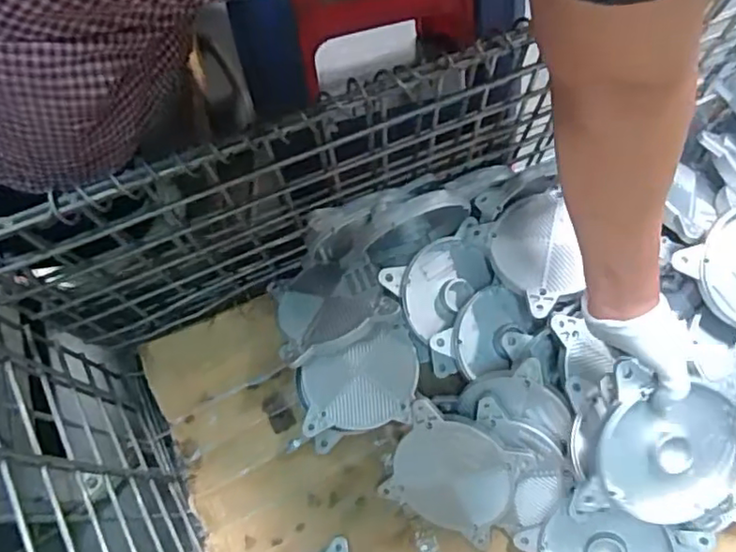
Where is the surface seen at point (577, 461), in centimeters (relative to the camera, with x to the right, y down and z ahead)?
(21.4, 19.1, 58.9)

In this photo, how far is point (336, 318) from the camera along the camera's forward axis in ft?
2.36

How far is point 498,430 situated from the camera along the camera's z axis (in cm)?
63.9

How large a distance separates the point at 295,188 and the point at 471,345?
0.27 m

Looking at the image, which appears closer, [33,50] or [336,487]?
[33,50]

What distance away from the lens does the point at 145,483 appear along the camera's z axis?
67.6 centimetres

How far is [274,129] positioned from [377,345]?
12.33 inches

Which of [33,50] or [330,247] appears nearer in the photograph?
[33,50]

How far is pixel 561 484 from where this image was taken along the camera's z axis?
2.050 feet

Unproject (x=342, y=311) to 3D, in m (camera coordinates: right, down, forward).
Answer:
(-0.027, 0.046, 0.723)

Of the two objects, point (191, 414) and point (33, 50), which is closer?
point (33, 50)

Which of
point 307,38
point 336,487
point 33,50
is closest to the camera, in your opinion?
point 33,50

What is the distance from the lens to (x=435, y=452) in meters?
0.65

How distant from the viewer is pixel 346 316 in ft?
2.35

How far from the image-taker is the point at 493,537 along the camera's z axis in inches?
26.60

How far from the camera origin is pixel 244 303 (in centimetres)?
79.4

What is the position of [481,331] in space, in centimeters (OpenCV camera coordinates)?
(13.7, 6.9, 71.1)

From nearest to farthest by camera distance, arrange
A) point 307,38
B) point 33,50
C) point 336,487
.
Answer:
point 33,50, point 307,38, point 336,487

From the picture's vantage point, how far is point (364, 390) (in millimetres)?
713

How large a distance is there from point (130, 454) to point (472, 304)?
16.60 inches

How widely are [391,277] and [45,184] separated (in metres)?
0.35

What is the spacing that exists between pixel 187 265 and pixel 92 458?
21.2cm

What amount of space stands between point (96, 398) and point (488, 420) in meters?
0.43
